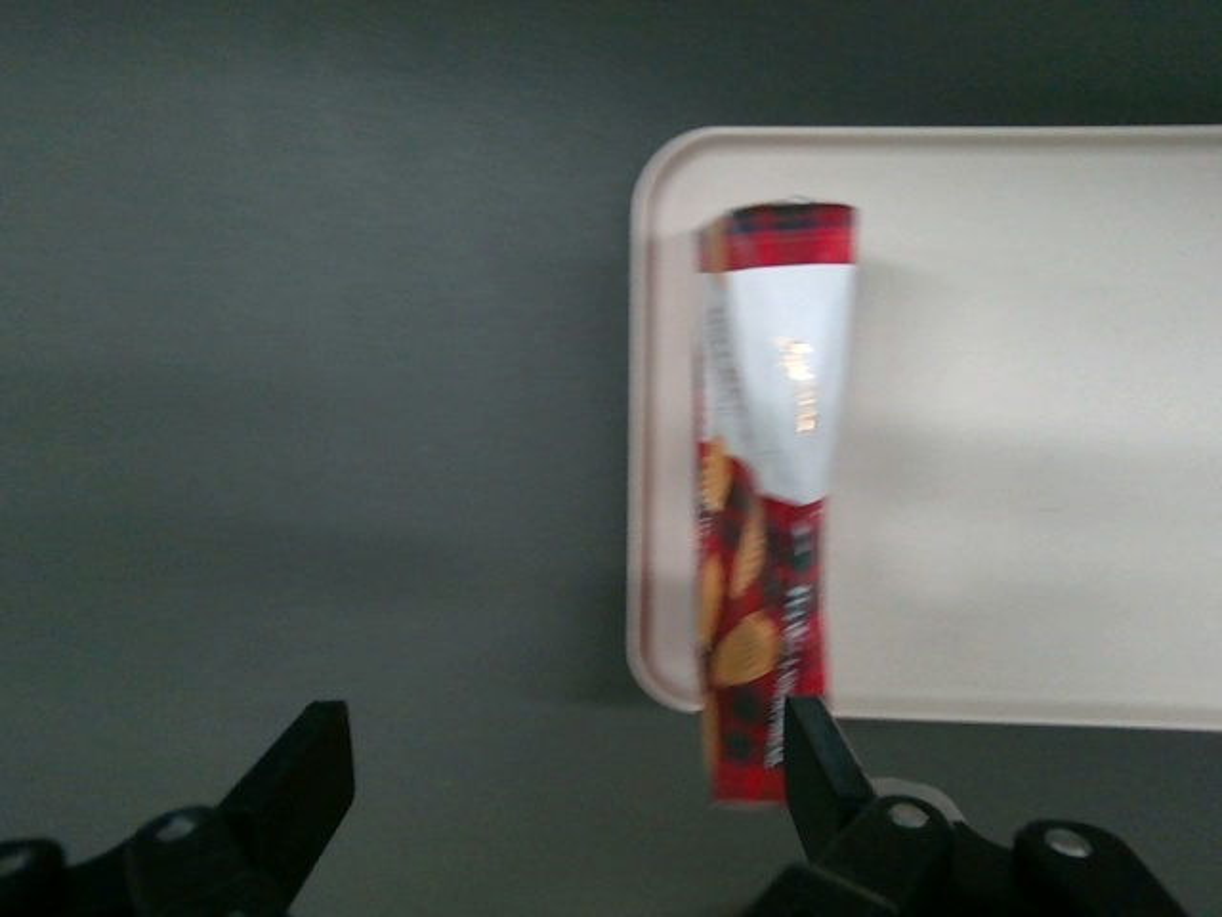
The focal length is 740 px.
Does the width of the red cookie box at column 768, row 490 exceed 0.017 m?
Yes
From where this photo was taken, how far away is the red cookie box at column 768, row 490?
About 201 mm
